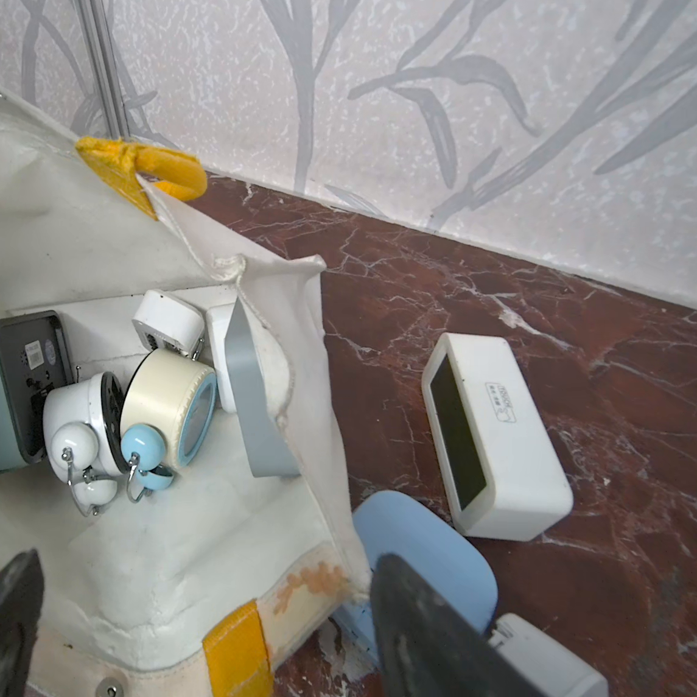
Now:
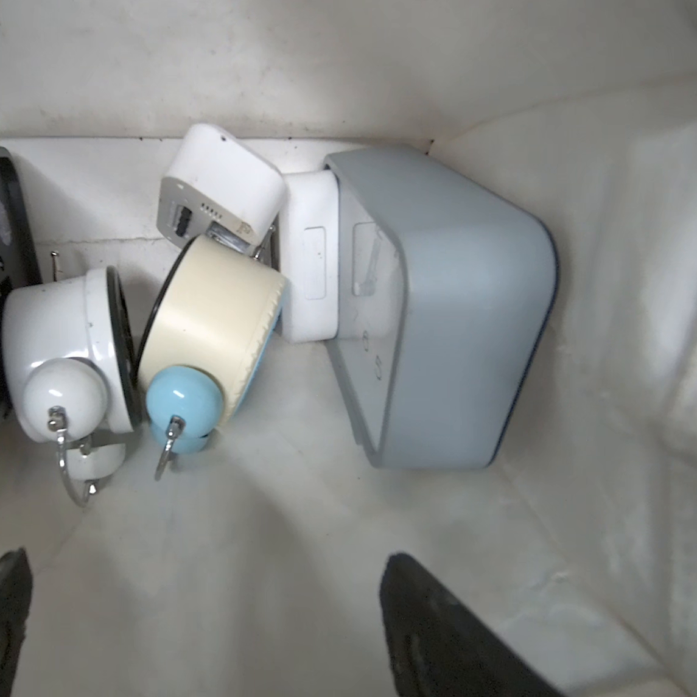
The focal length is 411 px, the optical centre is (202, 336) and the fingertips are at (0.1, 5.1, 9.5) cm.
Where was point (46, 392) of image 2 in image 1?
[62, 440]
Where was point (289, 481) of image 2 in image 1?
[223, 504]
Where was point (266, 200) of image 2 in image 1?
[188, 327]
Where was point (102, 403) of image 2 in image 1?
[95, 447]
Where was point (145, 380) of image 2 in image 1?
[121, 434]
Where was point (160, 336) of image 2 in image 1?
[128, 408]
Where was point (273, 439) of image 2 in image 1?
[219, 479]
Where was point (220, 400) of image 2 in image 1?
[163, 443]
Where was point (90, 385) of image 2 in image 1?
[87, 436]
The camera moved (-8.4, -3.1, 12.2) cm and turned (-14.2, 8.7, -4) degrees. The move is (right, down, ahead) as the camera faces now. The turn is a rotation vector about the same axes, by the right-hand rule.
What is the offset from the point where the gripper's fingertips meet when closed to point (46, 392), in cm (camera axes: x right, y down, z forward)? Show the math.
In image 1: (62, 440)
Lens distortion: small, but non-square pixels can throw off triangulation
Estimated depth ≈ 16.4 cm
Right of the camera = (x − centre x) × depth / focal length = (46 − 202) × 16.4 / 411 = -6.2 cm
Down from the camera = (y − centre y) × depth / focal length = (392 − 336) × 16.4 / 411 = 2.2 cm
From the fingertips = (right, down, depth) − fingertips = (-6.2, 2.2, 16.4) − (0.1, 5.1, 9.5) = (-6.3, -2.9, 6.9) cm
Would closing now pinch that exact spot? no
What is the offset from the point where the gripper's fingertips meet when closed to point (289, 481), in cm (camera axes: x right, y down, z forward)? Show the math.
In image 1: (223, 504)
Lens distortion: small
With the camera's turn undone = (223, 504) rotated by (14.2, -8.7, 4) degrees = (153, 393)
Disparity in x = 153 − 289 = -136 px
Pixels from centre = 153 − 202 = -49 px
Depth = (focal length × move right − pixels from centre × move ahead) / disparity = (411 × (-8.4) − (-49) × 12.2) / (-136) = (-3452.4 − (-597.8)) / (-136) = -2854.6 / (-136) = 21.0 cm
Right of the camera ≈ 4.5 cm
Down from the camera ≈ 6.9 cm
From the fingertips = (right, down, depth) − fingertips = (4.5, 6.9, 21.0) − (0.1, 5.1, 9.5) = (4.4, 1.8, 11.5) cm
Would closing now pinch that exact spot? no
